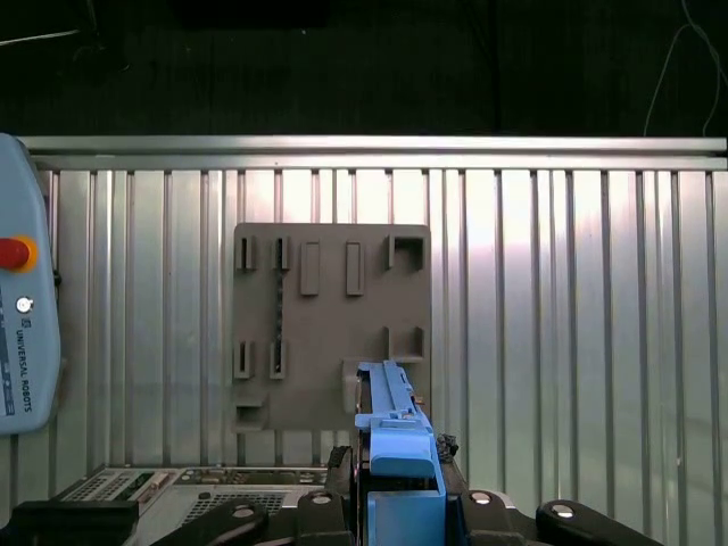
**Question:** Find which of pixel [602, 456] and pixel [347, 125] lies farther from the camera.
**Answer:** Pixel [347, 125].

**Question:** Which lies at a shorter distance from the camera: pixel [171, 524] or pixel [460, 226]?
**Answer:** Pixel [171, 524], I think.

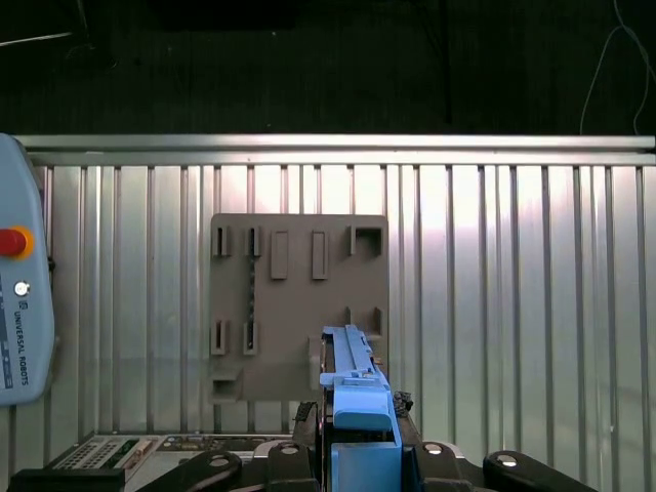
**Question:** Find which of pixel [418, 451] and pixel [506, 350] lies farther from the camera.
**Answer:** Pixel [506, 350].

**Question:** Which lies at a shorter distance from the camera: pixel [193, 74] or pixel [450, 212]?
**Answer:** Pixel [450, 212], I think.

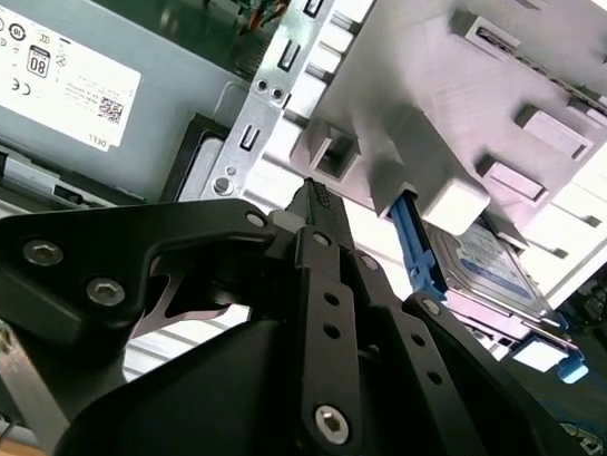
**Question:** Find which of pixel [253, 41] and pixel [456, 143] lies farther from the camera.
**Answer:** Pixel [456, 143].

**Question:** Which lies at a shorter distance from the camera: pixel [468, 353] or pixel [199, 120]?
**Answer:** Pixel [468, 353], I think.

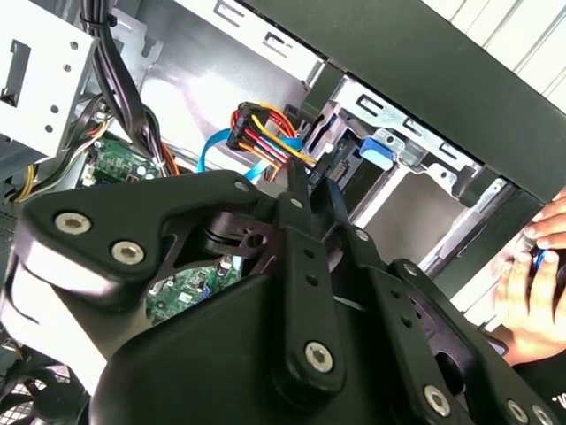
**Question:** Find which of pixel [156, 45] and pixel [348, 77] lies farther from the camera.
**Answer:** Pixel [156, 45].

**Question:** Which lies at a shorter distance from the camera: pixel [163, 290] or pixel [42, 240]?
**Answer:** Pixel [42, 240], I think.

